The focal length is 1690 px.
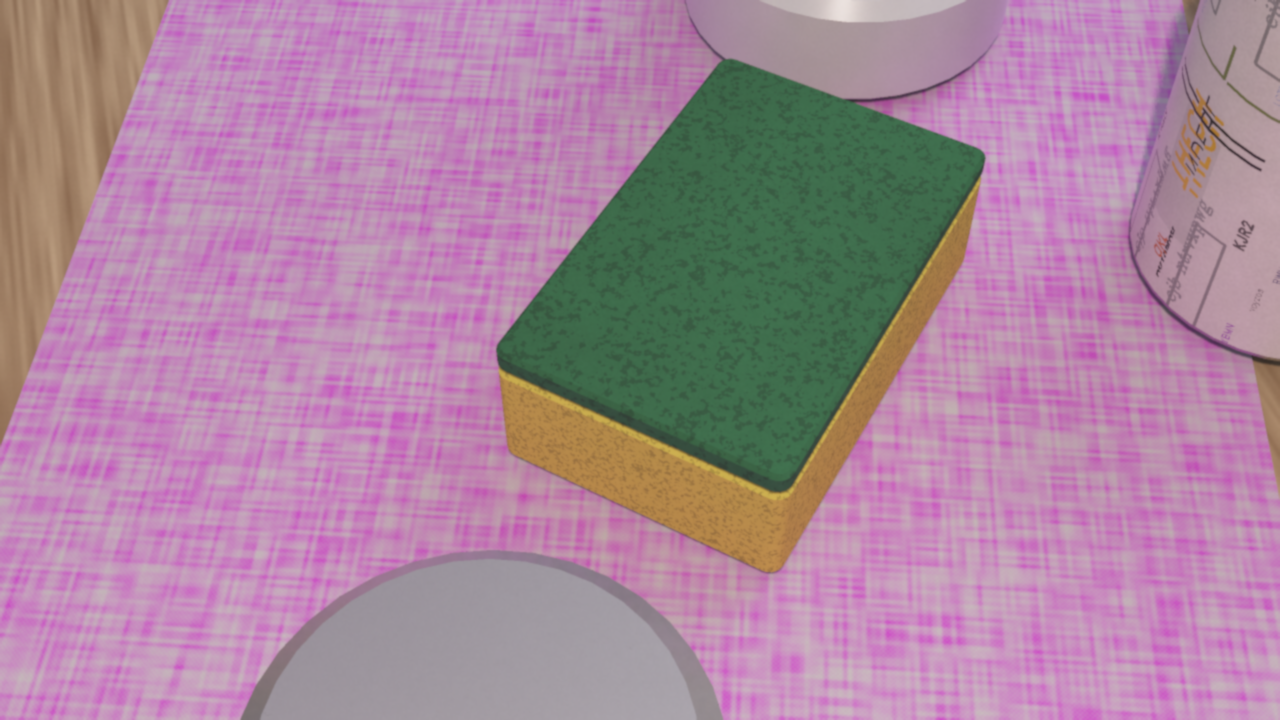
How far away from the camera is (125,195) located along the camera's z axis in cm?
45.1

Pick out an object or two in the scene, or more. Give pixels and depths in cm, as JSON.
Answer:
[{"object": "sponge", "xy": [740, 310], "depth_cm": 37.4}]

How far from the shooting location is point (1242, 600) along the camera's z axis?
0.372 meters

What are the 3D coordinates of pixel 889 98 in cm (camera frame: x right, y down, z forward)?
(7.0, -7.3, 47.3)

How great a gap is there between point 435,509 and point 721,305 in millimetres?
81

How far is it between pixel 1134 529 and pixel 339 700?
0.221m

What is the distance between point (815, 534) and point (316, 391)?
0.410 ft

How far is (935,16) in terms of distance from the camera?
0.449m

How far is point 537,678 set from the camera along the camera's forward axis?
22.5 centimetres

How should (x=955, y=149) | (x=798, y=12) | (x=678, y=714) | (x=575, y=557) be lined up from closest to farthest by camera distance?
(x=678, y=714) < (x=575, y=557) < (x=955, y=149) < (x=798, y=12)

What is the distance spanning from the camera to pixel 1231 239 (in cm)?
38.9

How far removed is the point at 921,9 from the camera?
0.447 metres

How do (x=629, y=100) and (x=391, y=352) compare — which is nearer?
(x=391, y=352)

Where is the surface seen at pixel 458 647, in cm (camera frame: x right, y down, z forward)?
(-2.4, 3.9, 22.8)

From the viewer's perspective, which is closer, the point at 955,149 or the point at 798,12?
the point at 955,149

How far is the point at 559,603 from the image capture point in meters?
0.232

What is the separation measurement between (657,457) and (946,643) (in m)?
0.074

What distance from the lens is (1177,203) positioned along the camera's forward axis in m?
0.400
